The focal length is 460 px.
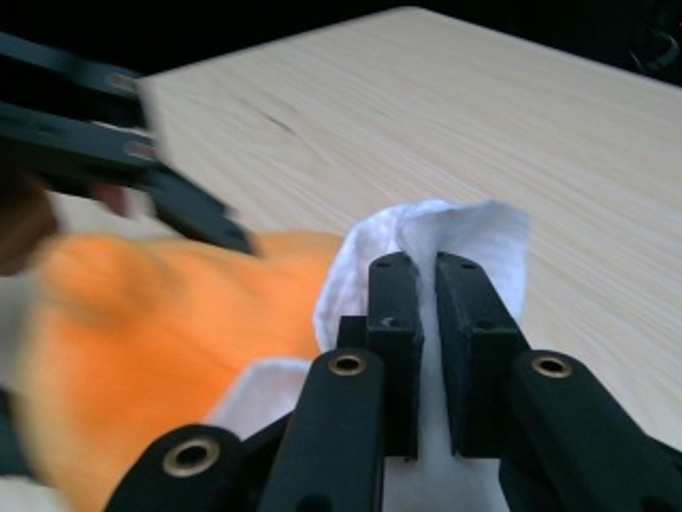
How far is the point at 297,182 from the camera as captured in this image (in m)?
0.34

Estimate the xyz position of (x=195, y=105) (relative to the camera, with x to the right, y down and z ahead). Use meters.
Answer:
(-0.137, -0.143, 0.449)

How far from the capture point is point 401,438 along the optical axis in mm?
75

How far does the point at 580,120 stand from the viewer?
0.39m

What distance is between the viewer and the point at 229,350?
0.358 feet

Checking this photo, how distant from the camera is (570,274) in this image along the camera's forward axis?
259 mm

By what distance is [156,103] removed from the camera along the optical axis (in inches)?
18.03

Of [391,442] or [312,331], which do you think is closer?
[391,442]

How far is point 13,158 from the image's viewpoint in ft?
0.44

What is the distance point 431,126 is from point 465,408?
355 mm

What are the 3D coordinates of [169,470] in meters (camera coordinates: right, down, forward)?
(-0.019, 0.024, 0.053)

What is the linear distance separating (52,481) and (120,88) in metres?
0.11

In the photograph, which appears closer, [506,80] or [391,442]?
[391,442]

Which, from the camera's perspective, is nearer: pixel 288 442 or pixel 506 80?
pixel 288 442

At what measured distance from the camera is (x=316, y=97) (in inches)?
17.74

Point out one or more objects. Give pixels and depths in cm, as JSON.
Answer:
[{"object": "white wipe", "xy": [450, 240], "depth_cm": 12.4}]

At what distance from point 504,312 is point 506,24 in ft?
5.52

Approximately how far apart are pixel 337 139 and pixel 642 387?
281 millimetres
